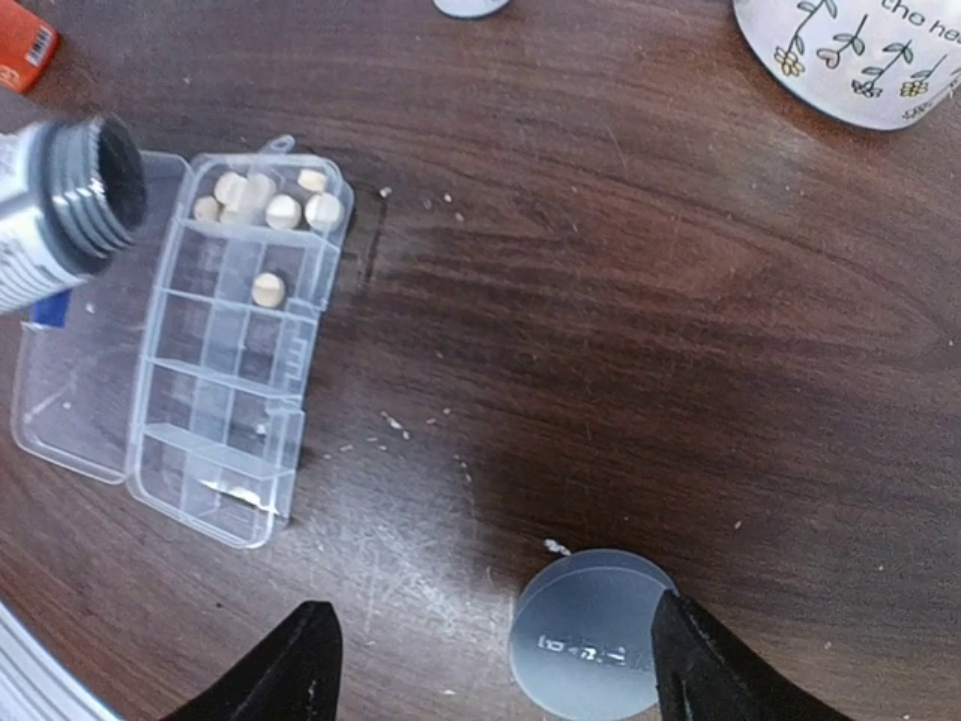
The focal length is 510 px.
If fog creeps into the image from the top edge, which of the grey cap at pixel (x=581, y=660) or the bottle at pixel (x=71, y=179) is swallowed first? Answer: the bottle
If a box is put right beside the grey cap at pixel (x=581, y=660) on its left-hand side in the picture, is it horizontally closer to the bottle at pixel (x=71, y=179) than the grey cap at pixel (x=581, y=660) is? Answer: yes
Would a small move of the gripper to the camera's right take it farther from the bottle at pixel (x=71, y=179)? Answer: yes
